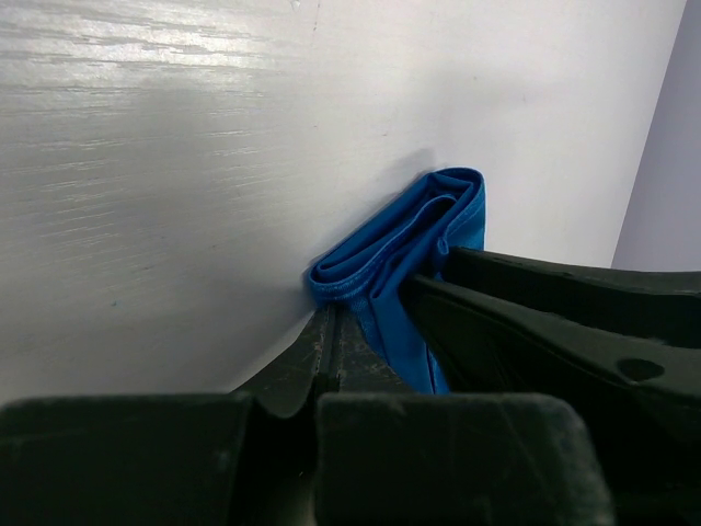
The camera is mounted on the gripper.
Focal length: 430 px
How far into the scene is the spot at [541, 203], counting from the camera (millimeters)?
The depth is 321 mm.

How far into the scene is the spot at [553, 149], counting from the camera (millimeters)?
The depth is 305 mm.

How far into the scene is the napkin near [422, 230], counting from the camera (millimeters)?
The depth is 166 mm.

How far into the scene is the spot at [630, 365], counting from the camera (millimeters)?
The depth is 96 mm.

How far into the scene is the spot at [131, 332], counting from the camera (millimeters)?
The depth is 110 mm.

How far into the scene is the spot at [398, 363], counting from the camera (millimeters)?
The depth is 157 mm.

